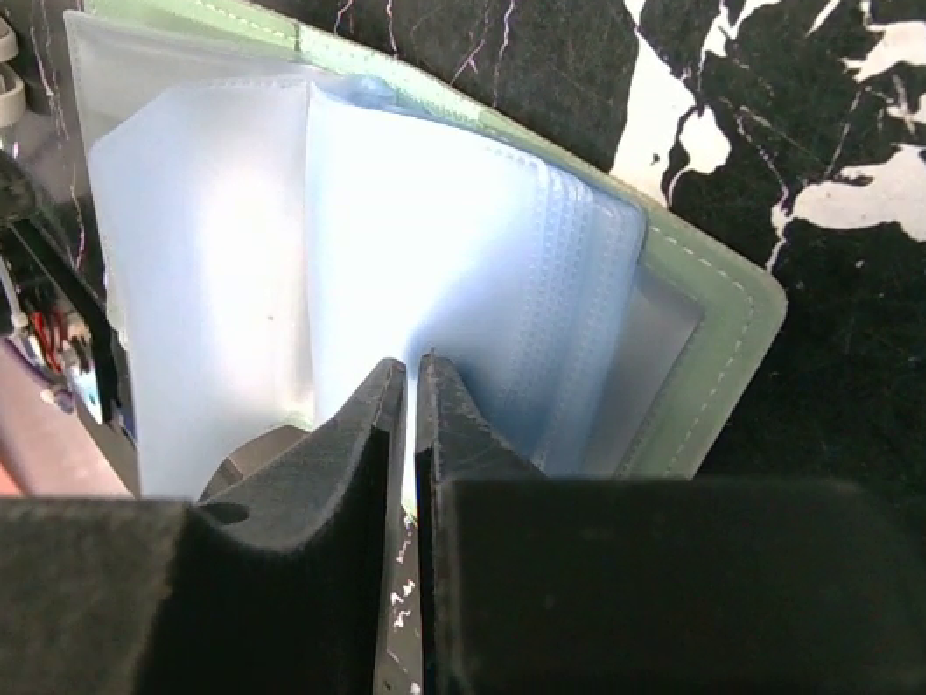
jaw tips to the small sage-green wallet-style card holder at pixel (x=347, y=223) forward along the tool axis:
0.9 inches
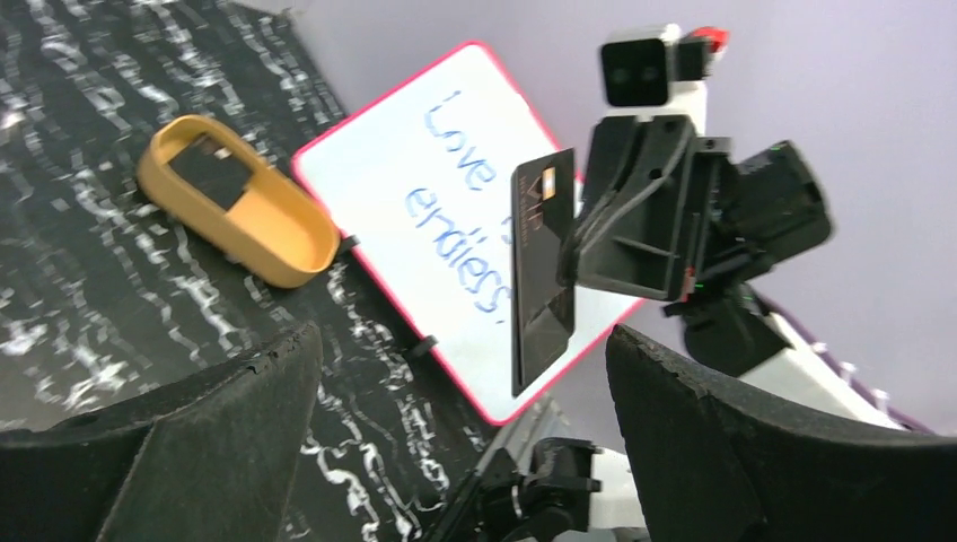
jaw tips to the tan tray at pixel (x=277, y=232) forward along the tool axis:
11.4 inches
